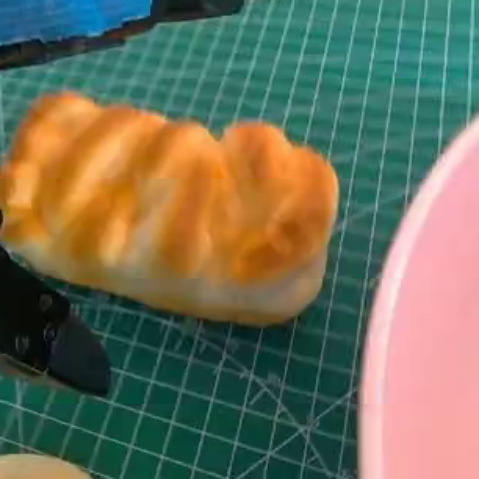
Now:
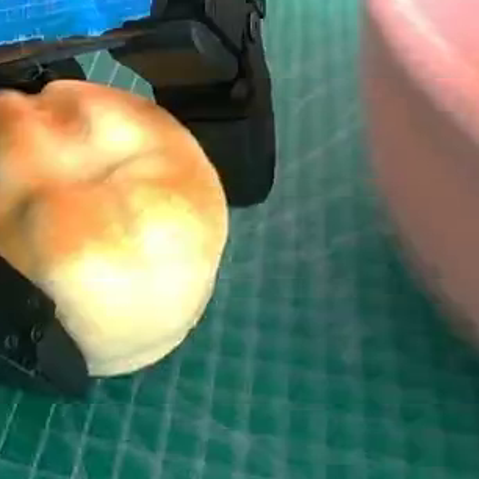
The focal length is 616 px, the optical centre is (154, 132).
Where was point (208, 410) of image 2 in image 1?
out of view
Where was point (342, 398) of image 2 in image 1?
out of view
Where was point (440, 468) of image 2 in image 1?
out of view
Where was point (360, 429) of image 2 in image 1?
out of view
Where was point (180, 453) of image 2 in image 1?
out of view
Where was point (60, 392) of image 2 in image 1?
on the gripper
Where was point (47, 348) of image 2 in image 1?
on the gripper
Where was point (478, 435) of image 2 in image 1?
out of view
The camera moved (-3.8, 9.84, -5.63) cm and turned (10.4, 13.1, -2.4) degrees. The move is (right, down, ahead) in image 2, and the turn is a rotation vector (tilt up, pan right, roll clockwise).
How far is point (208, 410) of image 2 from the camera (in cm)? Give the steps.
Same point in image 1: out of view, so can't triangulate
Depth by eye ≈ 15.5 cm
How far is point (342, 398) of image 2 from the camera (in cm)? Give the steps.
Same point in image 1: out of view, so can't triangulate
Depth by eye ≈ 16.0 cm
